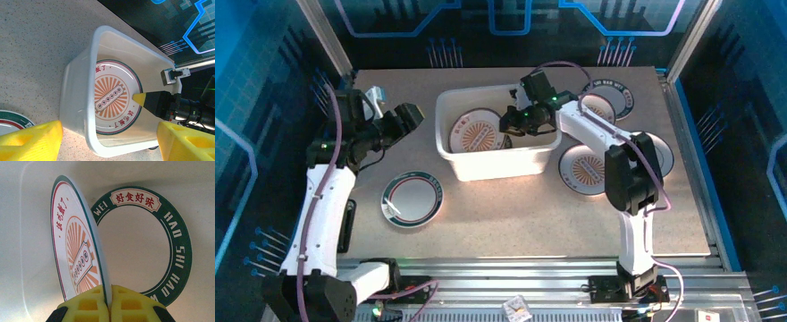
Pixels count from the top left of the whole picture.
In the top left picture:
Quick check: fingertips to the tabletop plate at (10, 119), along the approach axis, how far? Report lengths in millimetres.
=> 123 millimetres
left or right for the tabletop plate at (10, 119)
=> left
